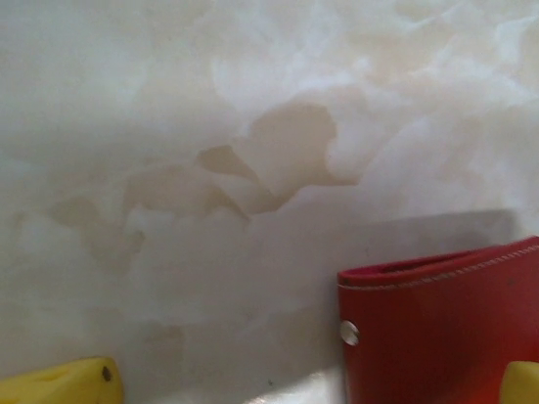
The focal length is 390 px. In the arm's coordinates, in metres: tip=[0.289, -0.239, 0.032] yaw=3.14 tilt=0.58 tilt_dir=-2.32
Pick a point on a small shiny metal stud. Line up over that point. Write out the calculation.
Small shiny metal stud: at (348, 332)
Where the gripper would land: (283, 354)
Gap right in the image ≈ 0.015 m
Gap up in the image ≈ 0.008 m
Image right, in the arm's axes = (cos(yaw), sin(yaw)) = (cos(3.14), sin(3.14)) = (-1.000, 0.002)
Image up, in the arm's axes = (-sin(yaw), cos(yaw)) = (-0.002, -1.000)
Move = gap right × image right + gap up × image up = 0.015 × (-1.000, 0.002) + 0.008 × (-0.002, -1.000) = (-0.015, -0.008) m
New position = tip + move = (0.289, -0.239) + (-0.015, -0.008) = (0.274, -0.247) m
Distance to move = √((-0.015)² + (-0.008)²) = 0.017 m
Lined up before moving (within 0.02 m)? 0.017 < 0.02, so yes
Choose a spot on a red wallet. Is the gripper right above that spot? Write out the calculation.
Red wallet: at (433, 327)
Where the gripper would land: (283, 354)
Gap right in the image ≈ 0.036 m
Gap up in the image ≈ 0.009 m
Image right, in the arm's axes = (cos(yaw), sin(yaw)) = (cos(3.14), sin(3.14)) = (-1.000, 0.002)
Image up, in the arm's axes = (-sin(yaw), cos(yaw)) = (-0.002, -1.000)
Move = gap right × image right + gap up × image up = 0.036 × (-1.000, 0.002) + 0.009 × (-0.002, -1.000) = (-0.036, -0.009) m
New position = tip + move = (0.289, -0.239) + (-0.036, -0.009) = (0.253, -0.248) m
Distance to move = √((-0.036)² + (-0.009)²) = 0.037 m
Lined up (within 0.02 m)? 0.037 ≥ 0.02, so no
